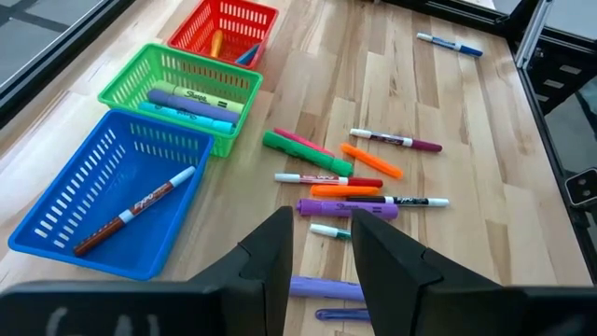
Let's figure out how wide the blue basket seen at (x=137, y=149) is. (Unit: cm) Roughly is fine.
12 centimetres
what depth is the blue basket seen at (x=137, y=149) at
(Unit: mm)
346 millimetres
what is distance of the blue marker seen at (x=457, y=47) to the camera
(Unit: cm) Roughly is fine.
61 centimetres
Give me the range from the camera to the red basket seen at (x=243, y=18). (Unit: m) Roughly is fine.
0.49 metres
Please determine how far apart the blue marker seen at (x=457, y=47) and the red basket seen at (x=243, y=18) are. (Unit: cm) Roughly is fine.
43 centimetres
